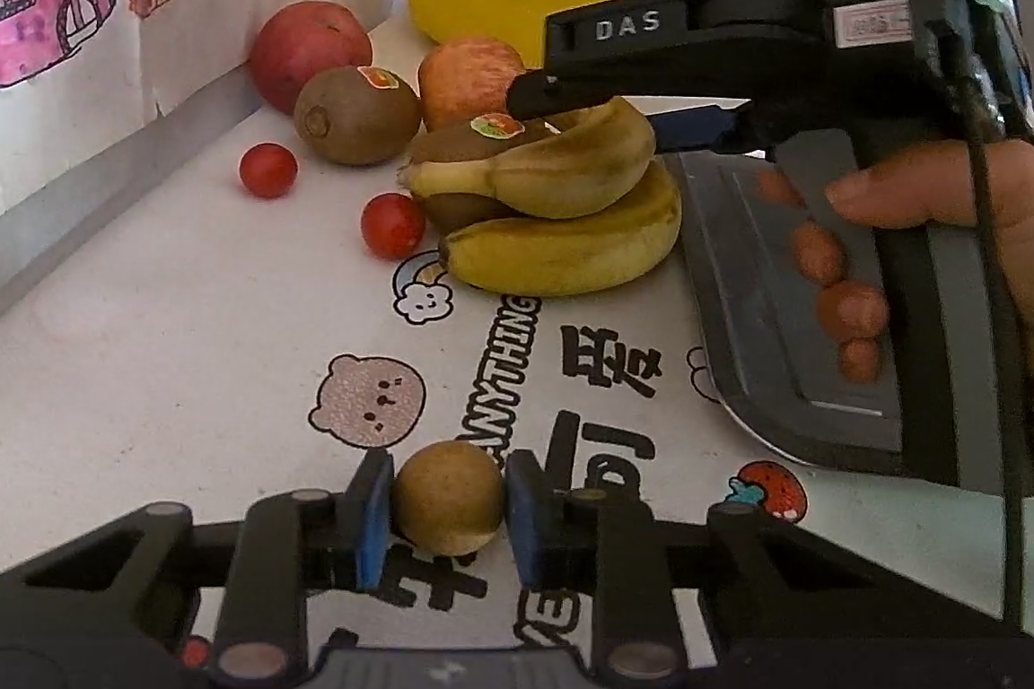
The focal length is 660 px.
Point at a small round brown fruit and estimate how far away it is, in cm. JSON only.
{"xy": [448, 495], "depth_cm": 13.2}
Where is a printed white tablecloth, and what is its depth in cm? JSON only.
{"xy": [173, 364], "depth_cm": 19.9}
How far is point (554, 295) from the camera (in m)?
0.248
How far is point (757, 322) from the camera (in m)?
0.256
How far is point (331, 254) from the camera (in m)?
0.260
